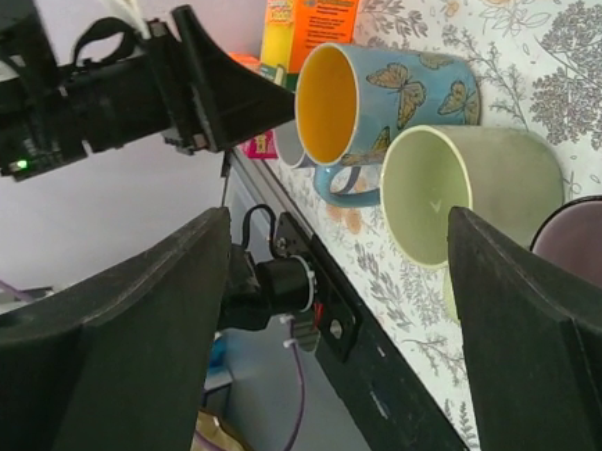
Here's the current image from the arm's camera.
Seen from the camera, the blue butterfly mug at 359,95 lies at a depth of 350 millimetres.
To grasp the blue butterfly mug at 359,95, the jaws have to slide right.
